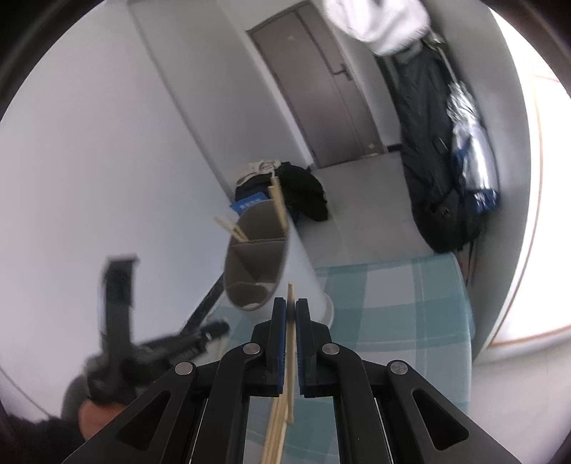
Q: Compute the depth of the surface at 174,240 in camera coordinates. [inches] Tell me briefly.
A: The camera is separated from the surface at 174,240 by 41.8 inches.
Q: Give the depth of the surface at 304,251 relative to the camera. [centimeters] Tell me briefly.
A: The camera sees the surface at 304,251 at a depth of 25.2 centimeters.
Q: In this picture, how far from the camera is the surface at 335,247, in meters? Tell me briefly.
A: Relative to the camera, the surface at 335,247 sits at a depth of 1.160 meters.
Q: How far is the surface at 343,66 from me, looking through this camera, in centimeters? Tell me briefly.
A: Looking through the camera, the surface at 343,66 is about 161.2 centimeters away.
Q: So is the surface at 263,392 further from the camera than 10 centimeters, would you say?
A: no
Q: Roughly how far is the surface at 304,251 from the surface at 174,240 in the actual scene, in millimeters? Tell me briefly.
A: The distance separating the surface at 304,251 and the surface at 174,240 is roughly 1031 millimeters.
